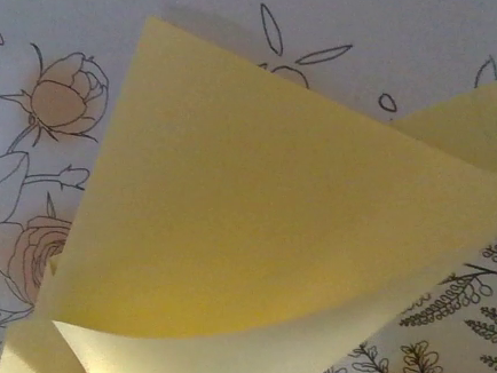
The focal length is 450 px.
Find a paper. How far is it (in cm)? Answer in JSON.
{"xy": [233, 255], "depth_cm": 8.9}
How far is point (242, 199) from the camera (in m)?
0.087
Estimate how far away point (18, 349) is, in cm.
10.7
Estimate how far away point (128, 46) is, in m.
0.089
